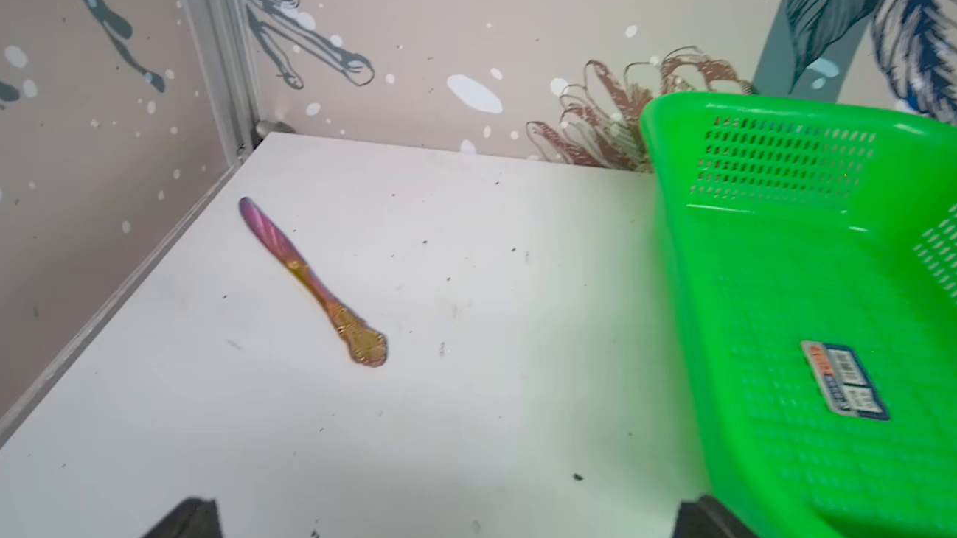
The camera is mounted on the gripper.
**Question:** For the next grasp on the small sticker, shift left or shift right?
**Answer:** Right.

**Question:** How far is the small sticker beyond where the jaws currently end, along the gripper axis in cm? Roughly is fine.
**Answer:** 19cm.

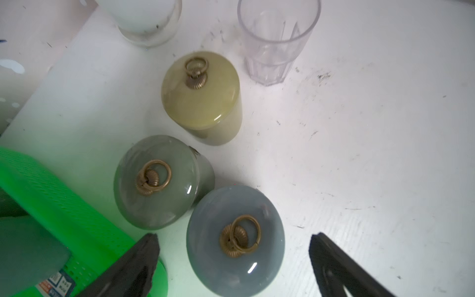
**Question:** For the next grasp on the tea canister at (200, 87), shift left or shift right?
**Answer:** Left.

**Question:** How far is the tea canister at (200, 87) beyond where the jaws currently end, along the gripper axis in cm? Roughly is fine.
**Answer:** 10cm.

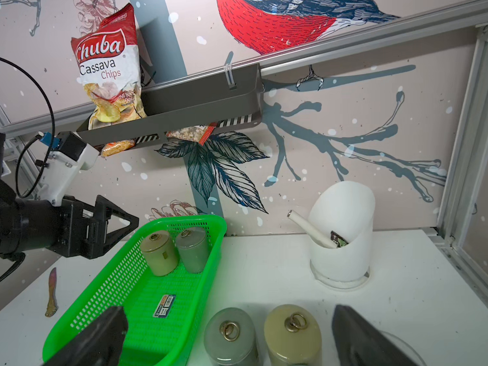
**Question:** For the next grasp on the bright green basket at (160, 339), shift left or shift right?
**Answer:** Left.

**Question:** How far is the grey-green canister at (231, 347) beyond where the jaws currently end, along the gripper axis in cm? Roughly is fine.
**Answer:** 12cm.

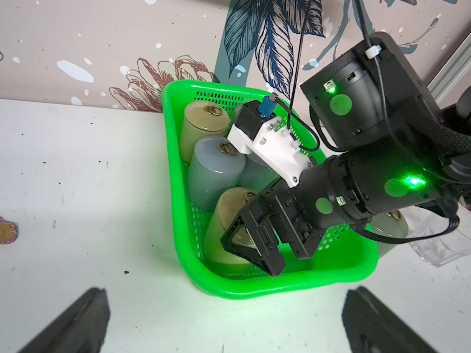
**Question:** For the next grasp on the iridescent utensil, shift left or shift right?
**Answer:** Left.

**Question:** How far is the iridescent utensil beyond where the jaws currently end, along the gripper axis in cm? Roughly is fine.
**Answer:** 18cm.

